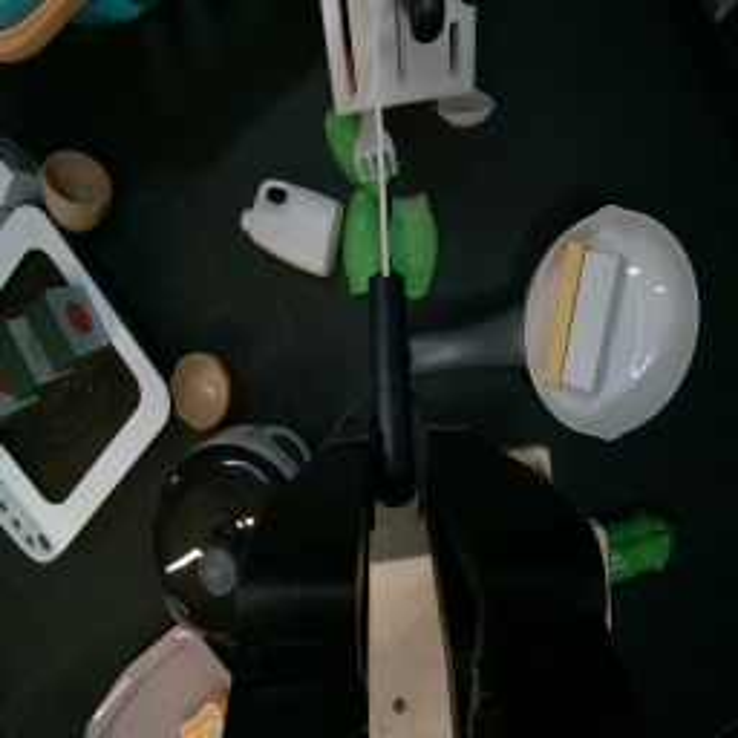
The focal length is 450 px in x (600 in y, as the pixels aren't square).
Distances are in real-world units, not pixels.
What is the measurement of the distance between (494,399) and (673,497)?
0.499 feet

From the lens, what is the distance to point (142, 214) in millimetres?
341

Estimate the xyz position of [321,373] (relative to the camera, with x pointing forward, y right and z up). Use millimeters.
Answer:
(352, -36, -2)

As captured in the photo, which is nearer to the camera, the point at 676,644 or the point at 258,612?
the point at 258,612

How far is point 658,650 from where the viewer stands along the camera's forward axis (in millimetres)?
369

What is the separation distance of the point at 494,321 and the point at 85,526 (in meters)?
0.359

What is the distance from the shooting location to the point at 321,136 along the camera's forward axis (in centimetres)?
32.4

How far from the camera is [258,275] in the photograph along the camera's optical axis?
0.343m

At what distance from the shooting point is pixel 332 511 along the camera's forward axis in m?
0.086

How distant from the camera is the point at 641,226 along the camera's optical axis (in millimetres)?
298

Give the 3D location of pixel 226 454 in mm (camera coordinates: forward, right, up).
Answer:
(303, -95, -42)

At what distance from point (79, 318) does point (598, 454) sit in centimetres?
38.3

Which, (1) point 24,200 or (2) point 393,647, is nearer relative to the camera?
(2) point 393,647

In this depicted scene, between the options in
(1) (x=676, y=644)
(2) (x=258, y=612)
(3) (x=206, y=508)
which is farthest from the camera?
(1) (x=676, y=644)

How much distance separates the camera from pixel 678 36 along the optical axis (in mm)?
301

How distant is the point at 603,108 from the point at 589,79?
0.018 m

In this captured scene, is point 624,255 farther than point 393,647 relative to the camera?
Yes

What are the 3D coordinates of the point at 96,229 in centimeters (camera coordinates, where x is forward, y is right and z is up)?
(34.4, -20.8, 8.1)

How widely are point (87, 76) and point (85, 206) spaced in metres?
0.081

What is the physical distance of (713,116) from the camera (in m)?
0.307

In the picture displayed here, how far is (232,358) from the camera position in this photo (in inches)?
13.93

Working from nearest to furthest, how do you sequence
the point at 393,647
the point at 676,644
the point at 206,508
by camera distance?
the point at 393,647, the point at 206,508, the point at 676,644

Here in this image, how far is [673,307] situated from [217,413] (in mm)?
328
